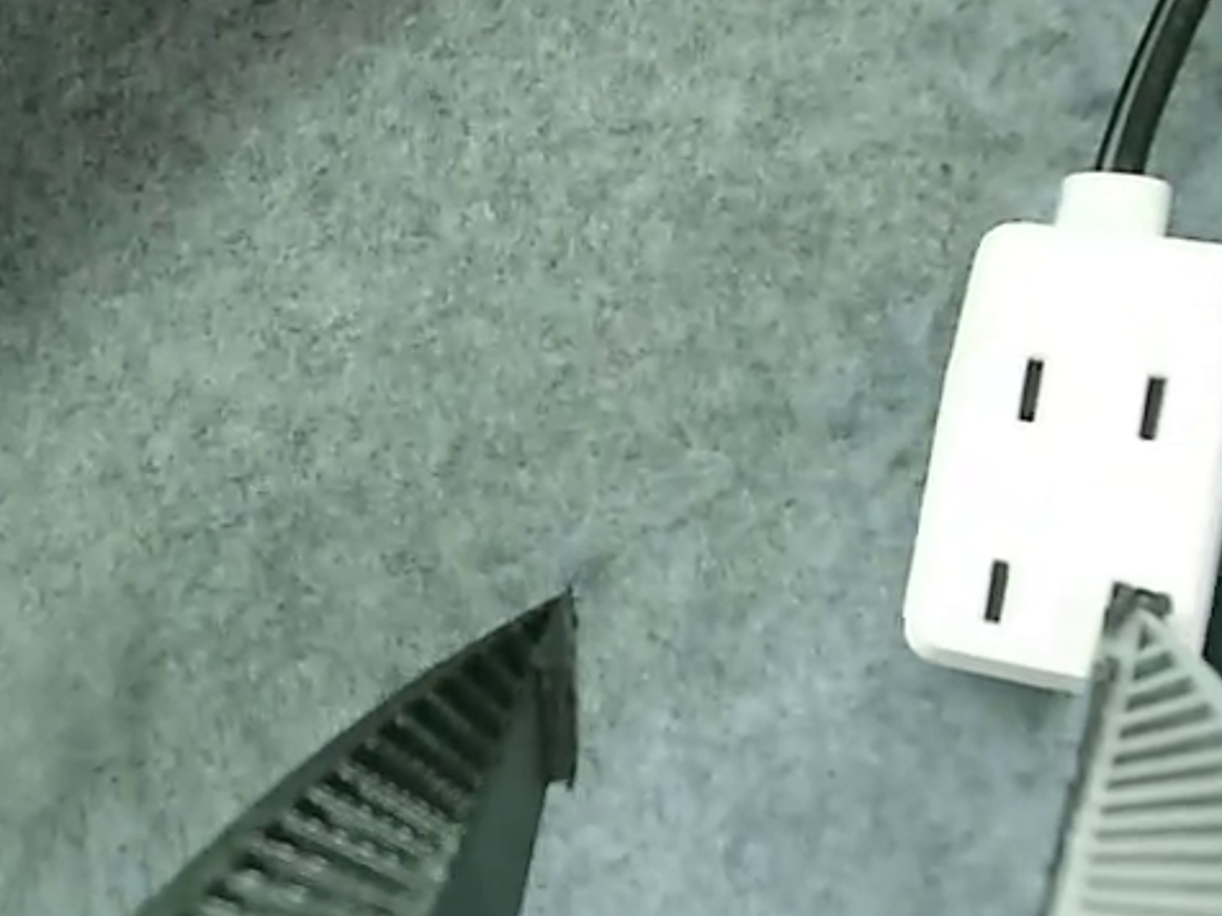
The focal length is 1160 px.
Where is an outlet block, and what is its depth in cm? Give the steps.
Position in the image: (1079, 456)
Edges: (1042, 684), (1135, 175)
Size in the image = sqrt((1135 - 1042)^2 + (684 - 175)^2) = 517 px
Physical size: about 5.9 cm
Distance = focal length * physical size / size in the image = 1160 * 5.9 / 517 = 13.2 cm
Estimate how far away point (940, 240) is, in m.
0.15
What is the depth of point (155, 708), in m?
0.19
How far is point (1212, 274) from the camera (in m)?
0.12
